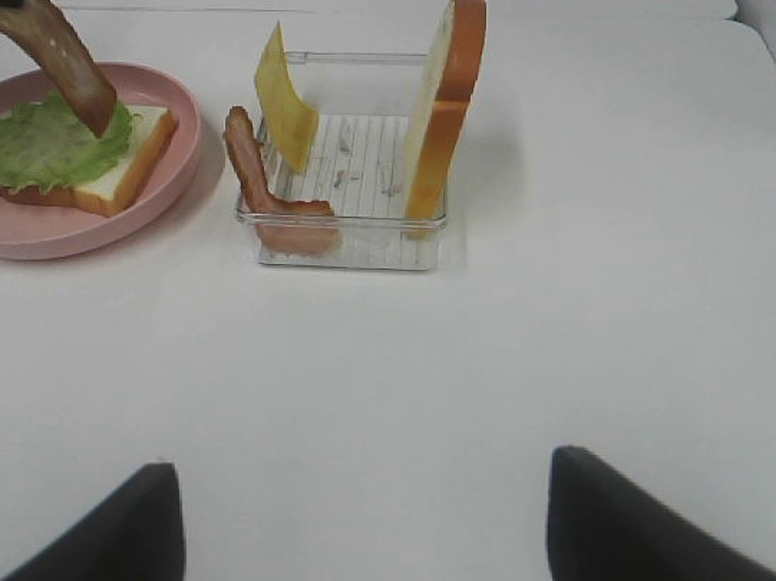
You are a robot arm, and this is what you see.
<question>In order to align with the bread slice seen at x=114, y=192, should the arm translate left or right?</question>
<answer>Left</answer>
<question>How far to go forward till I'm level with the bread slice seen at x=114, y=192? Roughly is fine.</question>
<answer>~40 cm</answer>
